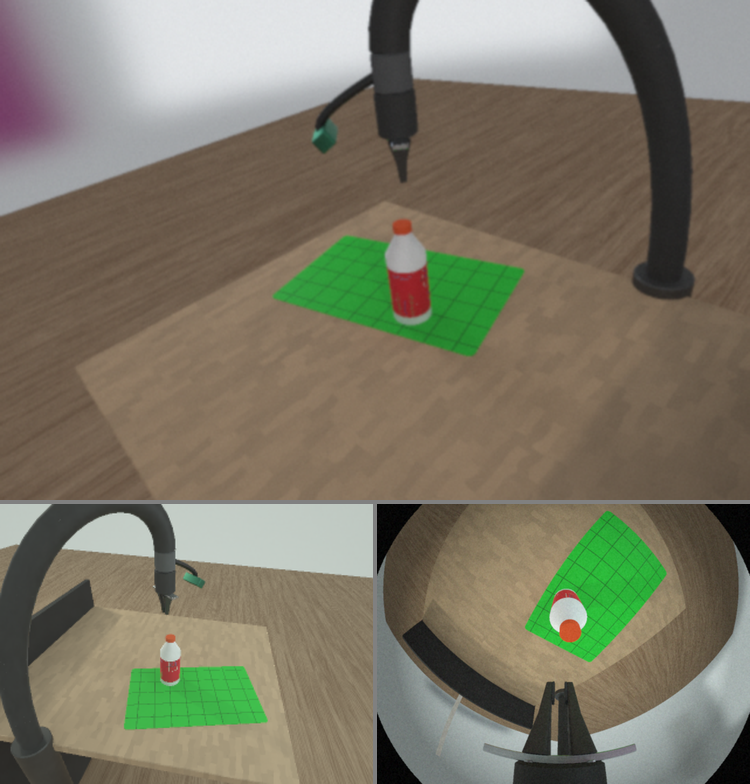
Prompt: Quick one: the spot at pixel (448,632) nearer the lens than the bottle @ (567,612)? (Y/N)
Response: N

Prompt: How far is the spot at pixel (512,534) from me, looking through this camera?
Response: 20.3 cm

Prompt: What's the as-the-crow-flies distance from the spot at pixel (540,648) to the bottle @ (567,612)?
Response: 24.2 cm

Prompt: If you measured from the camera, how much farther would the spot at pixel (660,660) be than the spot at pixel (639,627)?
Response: 131.2 cm

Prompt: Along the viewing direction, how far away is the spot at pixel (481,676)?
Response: 48.5 cm

